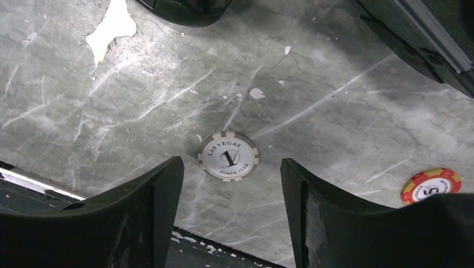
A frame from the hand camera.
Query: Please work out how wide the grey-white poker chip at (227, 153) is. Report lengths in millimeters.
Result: 39 millimetres
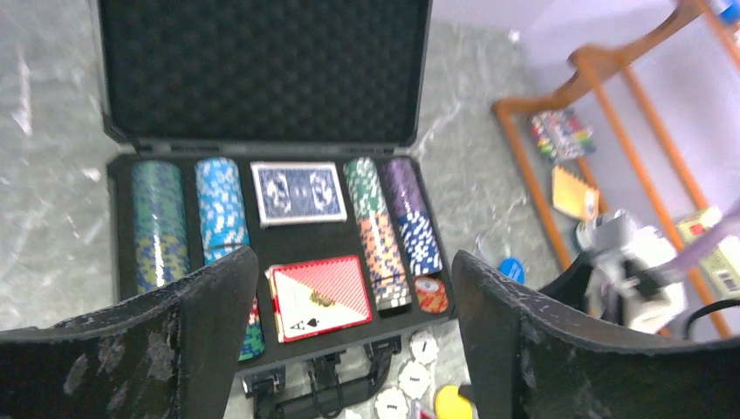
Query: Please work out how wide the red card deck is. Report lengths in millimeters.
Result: 89 millimetres
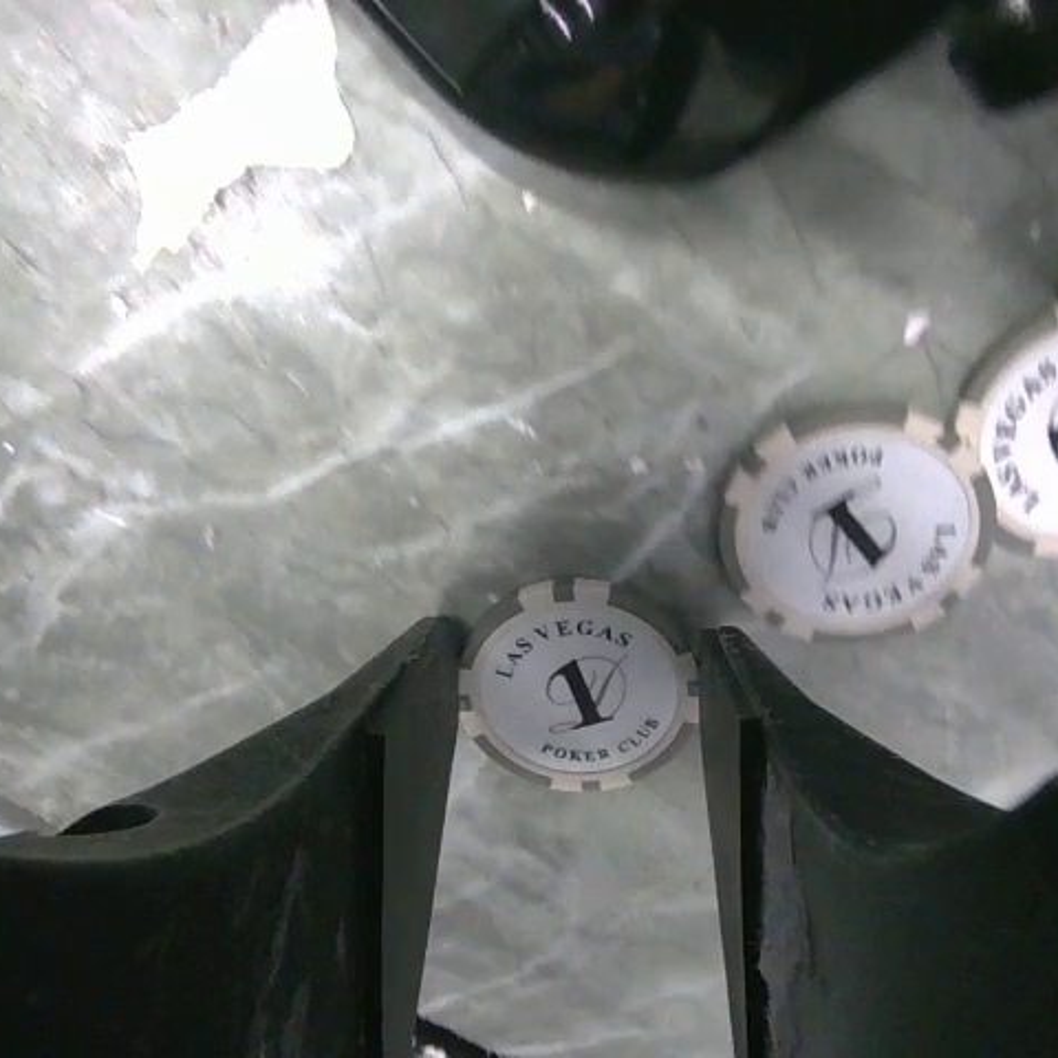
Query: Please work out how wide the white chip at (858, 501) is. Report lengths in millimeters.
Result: 39 millimetres
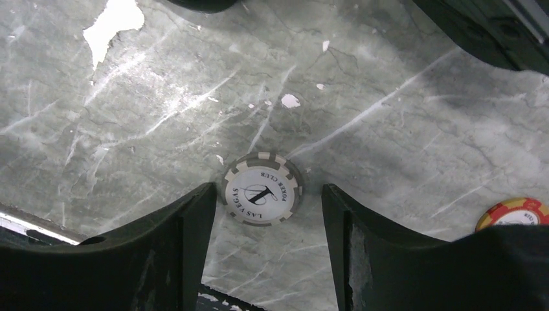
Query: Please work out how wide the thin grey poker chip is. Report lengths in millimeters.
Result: 42 millimetres
